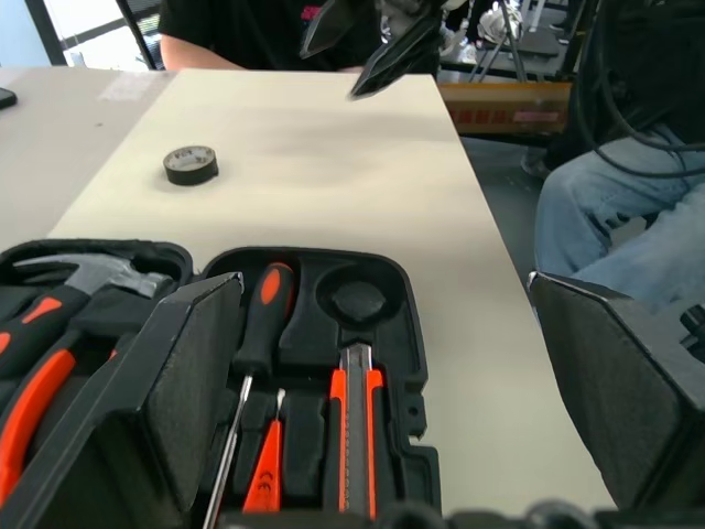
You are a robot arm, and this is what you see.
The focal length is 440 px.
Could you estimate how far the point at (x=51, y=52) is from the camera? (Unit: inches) 47.3
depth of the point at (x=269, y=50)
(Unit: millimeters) 856
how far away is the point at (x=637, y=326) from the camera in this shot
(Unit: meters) 0.069
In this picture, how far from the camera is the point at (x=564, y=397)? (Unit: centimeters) 8.7
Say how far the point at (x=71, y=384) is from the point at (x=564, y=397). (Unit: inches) 9.7
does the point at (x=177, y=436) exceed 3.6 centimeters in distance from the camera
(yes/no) yes
